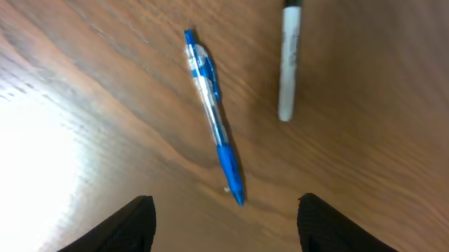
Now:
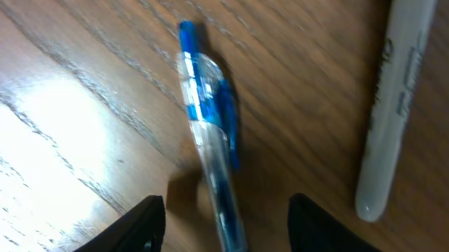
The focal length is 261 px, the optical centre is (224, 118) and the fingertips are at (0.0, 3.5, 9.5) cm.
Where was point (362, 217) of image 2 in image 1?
[282, 119]
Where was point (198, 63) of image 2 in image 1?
[196, 49]
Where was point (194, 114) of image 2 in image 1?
[196, 74]
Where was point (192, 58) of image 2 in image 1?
[192, 47]
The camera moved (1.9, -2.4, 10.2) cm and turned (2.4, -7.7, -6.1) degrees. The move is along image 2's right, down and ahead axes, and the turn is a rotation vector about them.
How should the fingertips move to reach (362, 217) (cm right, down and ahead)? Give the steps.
Same point in image 1: (282, 119)
Lens distortion: small
With the camera's turn undone = (282, 119) rotated by (-2.4, 7.7, 6.1) degrees = (319, 139)
Disparity in y = 139 - 217 = -78 px
Pixels from centre = 139 - 118 = 21 px
Depth = (focal length * move down - pixels from centre * move ahead) / disparity = (261 * (-2.4) - 21 * 10.2) / (-78) = (-626.4 - 214.2) / (-78) = -840.6 / (-78) = 10.8 cm
Right of the camera = (x - centre x) * depth / focal length = (362 - 224) * 10.8 / 261 = 5.7 cm
Down from the camera = (y - centre y) * depth / focal length = (217 - 118) * 10.8 / 261 = 4.1 cm
From the fingertips = (right, down, depth) - fingertips = (5.7, 4.1, 10.8) - (0.0, 3.5, 9.5) = (5.7, 0.6, 1.3) cm
Would closing now pinch that exact spot? no
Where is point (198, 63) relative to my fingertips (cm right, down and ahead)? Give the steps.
Same point in image 1: (196, 49)
Lens distortion: small
With the camera's turn undone = (196, 49) rotated by (-2.4, 7.7, 6.1) degrees = (238, 60)
Disparity in x = 238 - 198 = 40 px
Pixels from centre = 238 - 224 = 14 px
Depth = (focal length * move right - pixels from centre * move ahead) / disparity = (261 * 1.9 - 14 * 10.2) / 40 = (495.9 - 142.8) / 40 = 353.1 / 40 = 8.8 cm
Right of the camera = (x - centre x) * depth / focal length = (198 - 224) * 8.8 / 261 = -0.9 cm
Down from the camera = (y - centre y) * depth / focal length = (63 - 118) * 8.8 / 261 = -1.9 cm
From the fingertips = (right, down, depth) - fingertips = (-0.9, -1.9, 8.8) - (0.0, 3.5, 9.5) = (-0.9, -5.4, -0.7) cm
Would closing now pinch that exact spot? no
